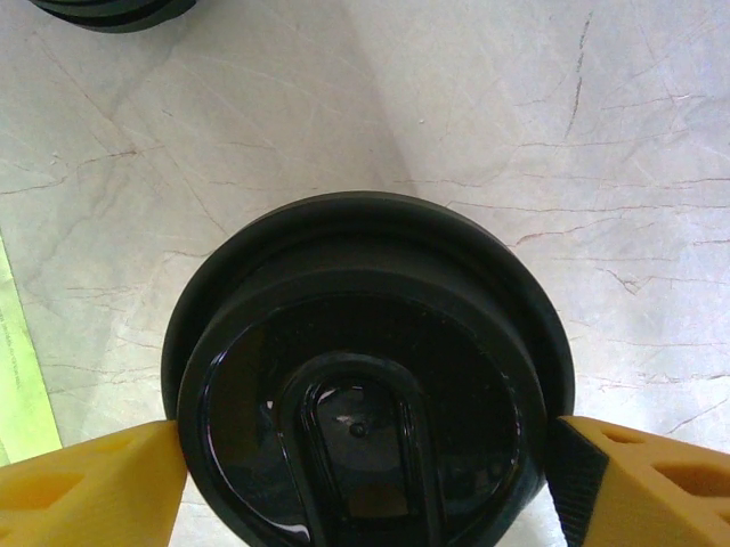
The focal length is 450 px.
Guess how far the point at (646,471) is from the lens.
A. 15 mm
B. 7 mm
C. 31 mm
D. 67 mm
D.
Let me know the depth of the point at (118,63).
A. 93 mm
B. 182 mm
B.
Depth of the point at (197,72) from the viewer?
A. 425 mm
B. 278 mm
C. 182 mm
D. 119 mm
C.
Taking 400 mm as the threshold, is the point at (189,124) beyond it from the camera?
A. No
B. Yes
A.
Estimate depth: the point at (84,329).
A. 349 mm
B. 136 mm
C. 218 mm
C.
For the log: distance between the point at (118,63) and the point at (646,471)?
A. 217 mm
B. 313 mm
A.
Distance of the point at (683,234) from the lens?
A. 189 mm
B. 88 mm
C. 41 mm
A.
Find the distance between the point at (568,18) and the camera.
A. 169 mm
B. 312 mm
A.
